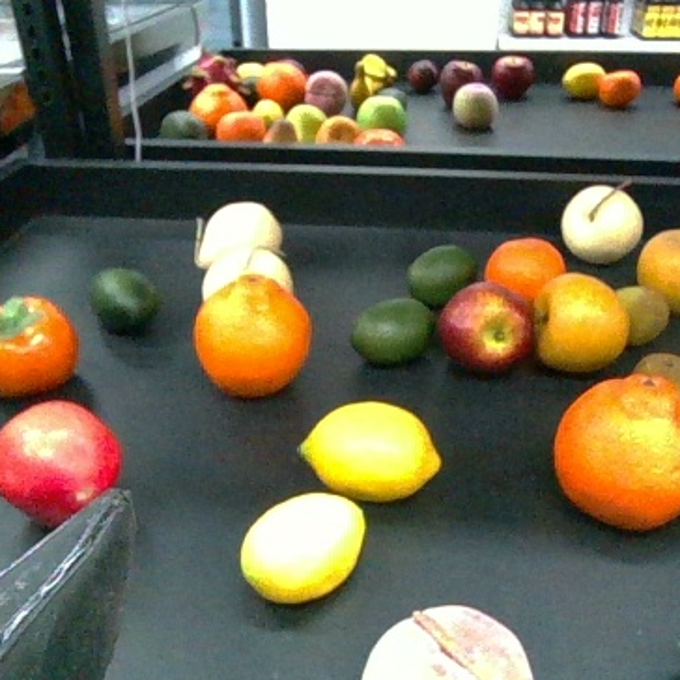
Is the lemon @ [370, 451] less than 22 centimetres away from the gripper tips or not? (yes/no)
No.
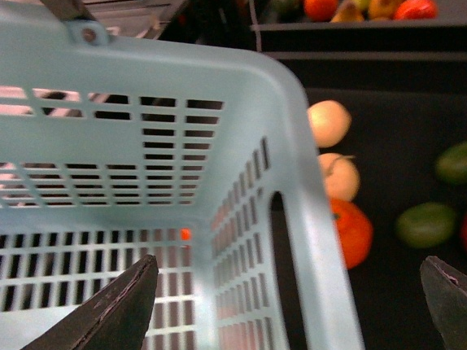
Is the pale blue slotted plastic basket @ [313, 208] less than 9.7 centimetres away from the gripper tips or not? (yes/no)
Yes.
